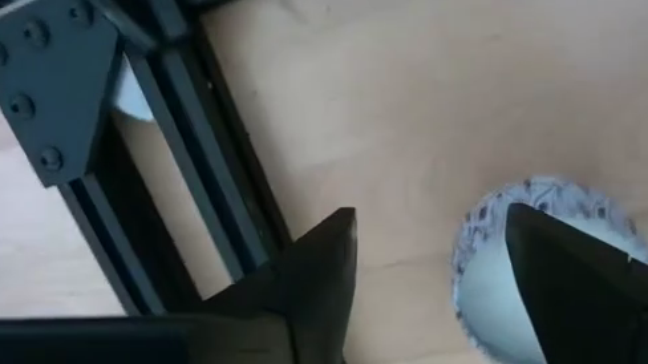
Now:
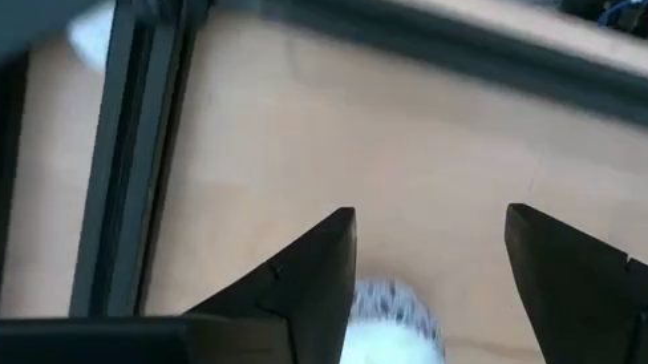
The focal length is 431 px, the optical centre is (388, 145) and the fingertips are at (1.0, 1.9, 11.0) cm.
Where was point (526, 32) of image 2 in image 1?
out of view
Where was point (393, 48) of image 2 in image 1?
out of view
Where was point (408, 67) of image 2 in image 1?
out of view
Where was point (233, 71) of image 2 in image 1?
[260, 57]
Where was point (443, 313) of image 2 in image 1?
[615, 187]
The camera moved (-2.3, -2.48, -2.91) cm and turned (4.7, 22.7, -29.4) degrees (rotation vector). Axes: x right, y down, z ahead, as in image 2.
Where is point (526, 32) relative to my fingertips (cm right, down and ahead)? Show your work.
In image 1: out of view, so can't triangulate
Depth: about 15.1 cm
Right of the camera = (x - centre x) * depth / focal length = (526 - 388) * 15.1 / 431 = 4.8 cm
Down from the camera = (y - centre y) * depth / focal length = (32 - 145) * 15.1 / 431 = -4.0 cm
Offset = (right, down, depth) - fingertips = (4.8, -4.0, 15.1) - (1.0, 1.9, 11.0) = (3.8, -5.9, 4.1) cm
Between the fingers? no
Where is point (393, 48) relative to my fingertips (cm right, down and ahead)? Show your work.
In image 1: out of view, so can't triangulate
Depth: about 14.6 cm
Right of the camera = (x - centre x) * depth / focal length = (393 - 388) * 14.6 / 431 = 0.2 cm
Down from the camera = (y - centre y) * depth / focal length = (48 - 145) * 14.6 / 431 = -3.3 cm
Offset = (right, down, depth) - fingertips = (0.2, -3.3, 14.6) - (1.0, 1.9, 11.0) = (-0.8, -5.2, 3.6) cm
Between the fingers? no
